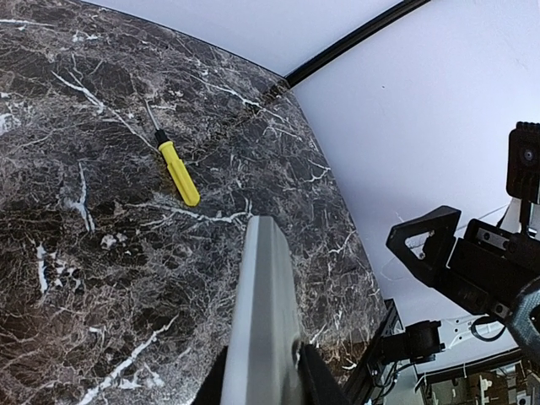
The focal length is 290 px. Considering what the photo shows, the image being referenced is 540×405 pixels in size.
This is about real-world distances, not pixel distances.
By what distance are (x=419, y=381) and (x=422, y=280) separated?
749 mm

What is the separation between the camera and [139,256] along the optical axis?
260mm

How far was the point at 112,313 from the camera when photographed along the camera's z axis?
8.50 inches

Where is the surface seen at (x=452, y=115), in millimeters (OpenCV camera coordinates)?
(487, -227, 610)

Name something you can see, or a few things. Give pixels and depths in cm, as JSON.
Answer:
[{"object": "remote", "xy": [266, 313], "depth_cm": 8.3}, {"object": "yellow-handled screwdriver", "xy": [179, 173], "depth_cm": 32.4}]

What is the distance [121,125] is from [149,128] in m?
0.040

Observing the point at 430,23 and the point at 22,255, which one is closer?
the point at 22,255

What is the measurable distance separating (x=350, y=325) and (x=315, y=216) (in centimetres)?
22.7

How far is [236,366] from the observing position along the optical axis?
64mm

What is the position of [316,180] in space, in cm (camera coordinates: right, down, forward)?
(12.2, -5.1, 64.6)

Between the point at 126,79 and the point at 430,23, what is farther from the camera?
the point at 430,23

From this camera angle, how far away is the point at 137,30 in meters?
0.380

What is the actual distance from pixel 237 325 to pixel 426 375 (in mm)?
919

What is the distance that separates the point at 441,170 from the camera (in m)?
0.643

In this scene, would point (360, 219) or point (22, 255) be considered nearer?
point (22, 255)

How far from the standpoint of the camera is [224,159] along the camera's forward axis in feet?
1.380

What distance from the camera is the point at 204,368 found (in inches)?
2.92

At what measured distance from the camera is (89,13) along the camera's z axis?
0.309 m
